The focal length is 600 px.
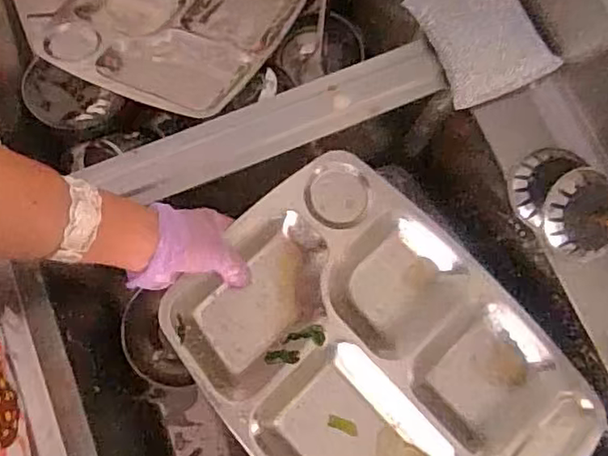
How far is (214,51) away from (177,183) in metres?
0.215

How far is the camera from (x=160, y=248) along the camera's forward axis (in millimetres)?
462

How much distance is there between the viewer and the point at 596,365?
1.771 ft

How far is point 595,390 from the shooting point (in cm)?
54.5

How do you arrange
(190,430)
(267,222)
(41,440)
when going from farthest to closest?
(190,430)
(267,222)
(41,440)

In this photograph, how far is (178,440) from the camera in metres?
0.706

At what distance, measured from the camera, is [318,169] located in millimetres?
547

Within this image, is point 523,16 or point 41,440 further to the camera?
point 523,16

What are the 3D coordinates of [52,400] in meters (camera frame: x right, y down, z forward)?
(-0.202, 0.138, 0.476)

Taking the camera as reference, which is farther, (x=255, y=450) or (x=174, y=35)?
(x=174, y=35)

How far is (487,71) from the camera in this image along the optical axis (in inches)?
21.34

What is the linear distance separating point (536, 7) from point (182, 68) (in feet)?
1.193

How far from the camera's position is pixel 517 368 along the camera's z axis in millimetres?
549

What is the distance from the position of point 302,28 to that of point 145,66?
21.5 cm

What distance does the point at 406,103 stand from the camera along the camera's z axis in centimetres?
54.9

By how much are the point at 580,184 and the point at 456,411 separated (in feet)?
0.698

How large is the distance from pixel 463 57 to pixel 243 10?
315 millimetres

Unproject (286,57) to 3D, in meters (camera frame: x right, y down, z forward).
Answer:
(-0.023, -0.224, 0.779)

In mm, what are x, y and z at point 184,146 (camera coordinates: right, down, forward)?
(-107, -73, 525)

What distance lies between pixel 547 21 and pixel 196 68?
0.355 meters

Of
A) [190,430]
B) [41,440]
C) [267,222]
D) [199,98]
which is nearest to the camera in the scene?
[41,440]

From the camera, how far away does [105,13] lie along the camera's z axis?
27.31 inches

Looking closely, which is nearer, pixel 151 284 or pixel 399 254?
pixel 151 284
